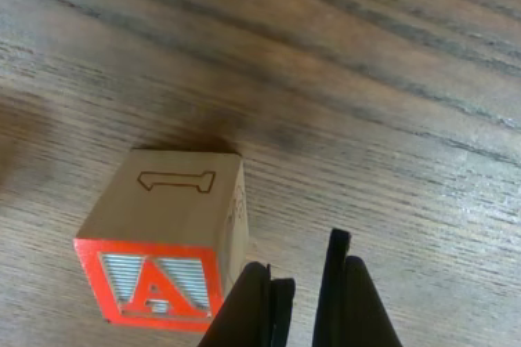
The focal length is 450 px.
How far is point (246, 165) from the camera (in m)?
0.114
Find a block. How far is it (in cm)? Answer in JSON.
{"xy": [160, 241], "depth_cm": 9.2}
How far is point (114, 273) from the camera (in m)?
0.097
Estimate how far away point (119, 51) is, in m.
0.100
